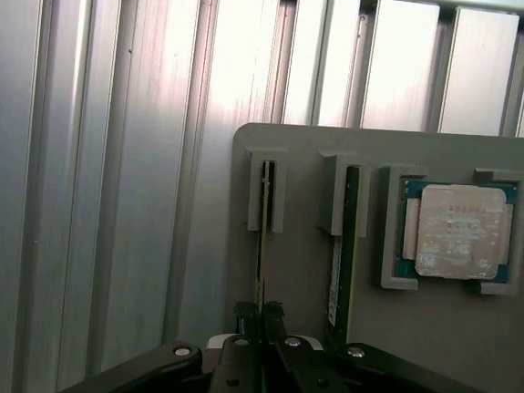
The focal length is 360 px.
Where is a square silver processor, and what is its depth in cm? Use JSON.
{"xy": [456, 230], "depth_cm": 16.4}
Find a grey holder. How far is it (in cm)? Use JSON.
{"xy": [297, 272], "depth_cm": 17.9}
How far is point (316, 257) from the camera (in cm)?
17.8
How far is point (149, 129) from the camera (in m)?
0.18
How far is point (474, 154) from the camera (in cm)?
17.5
